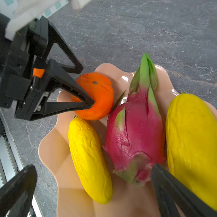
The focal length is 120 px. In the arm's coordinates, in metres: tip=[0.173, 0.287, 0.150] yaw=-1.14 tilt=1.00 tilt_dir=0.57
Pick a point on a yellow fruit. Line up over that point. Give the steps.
Yellow fruit: pixel (88, 159)
Where the gripper would land: (106, 175)
Error right in the image ~ -0.023 m
Error up in the image ~ 0.018 m
Image right, in the arm's axes = (cos(yaw), sin(yaw)) = (cos(-1.14), sin(-1.14)) = (0.418, -0.909)
Image up, in the arm's axes = (-sin(yaw), cos(yaw)) = (0.909, 0.418)
Move = error right * image right + error up * image up = -0.023 * (0.418, -0.909) + 0.018 * (0.909, 0.418) = (0.007, 0.028) m
Goal = tip + move = (0.173, 0.287) + (0.007, 0.028) = (0.180, 0.315) m
Distance to move = sqrt(0.007**2 + 0.028**2) = 0.029 m
Lined up before moving (within 0.02 m)? 0.029 >= 0.02, so no
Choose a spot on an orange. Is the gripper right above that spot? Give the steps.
Orange: pixel (97, 99)
Where the gripper would land: (106, 175)
Error right in the image ~ -0.002 m
Error up in the image ~ 0.091 m
Image right, in the arm's axes = (cos(yaw), sin(yaw)) = (cos(-1.14), sin(-1.14)) = (0.418, -0.909)
Image up, in the arm's axes = (-sin(yaw), cos(yaw)) = (0.909, 0.418)
Move = error right * image right + error up * image up = -0.002 * (0.418, -0.909) + 0.091 * (0.909, 0.418) = (0.082, 0.040) m
Goal = tip + move = (0.173, 0.287) + (0.082, 0.040) = (0.255, 0.327) m
Distance to move = sqrt(0.082**2 + 0.040**2) = 0.091 m
Lined up (within 0.02 m)? 0.091 >= 0.02, so no
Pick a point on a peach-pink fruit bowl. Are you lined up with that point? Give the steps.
Peach-pink fruit bowl: pixel (54, 150)
Where the gripper would land: (106, 175)
Error right in the image ~ -0.084 m
Error up in the image ~ 0.035 m
Image right, in the arm's axes = (cos(yaw), sin(yaw)) = (cos(-1.14), sin(-1.14)) = (0.418, -0.909)
Image up, in the arm's axes = (-sin(yaw), cos(yaw)) = (0.909, 0.418)
Move = error right * image right + error up * image up = -0.084 * (0.418, -0.909) + 0.035 * (0.909, 0.418) = (-0.003, 0.091) m
Goal = tip + move = (0.173, 0.287) + (-0.003, 0.091) = (0.170, 0.378) m
Distance to move = sqrt((-0.003)**2 + 0.091**2) = 0.091 m
Lined up (within 0.02 m)? 0.091 >= 0.02, so no
